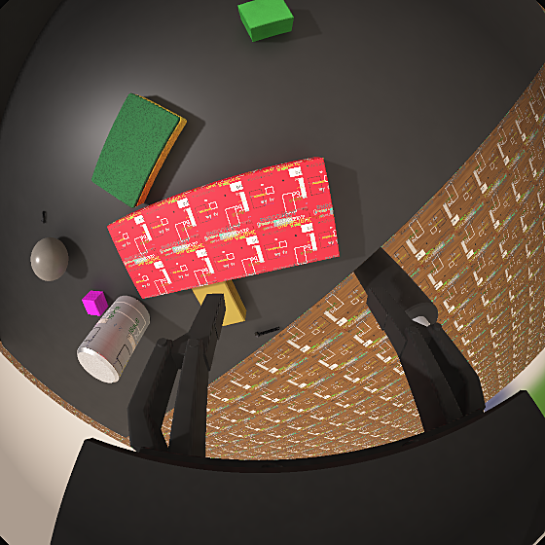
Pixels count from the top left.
- the point at 531,237/the block at pixel 232,300 farther from lens: point at 531,237
- the point at 416,252 minus the cube at pixel 94,303 depth (inches): 30.5
- distance from camera to the can at pixel 114,339 (inches): 9.5
- further back: the ball at pixel 49,259 or the sponge at pixel 136,149: ball
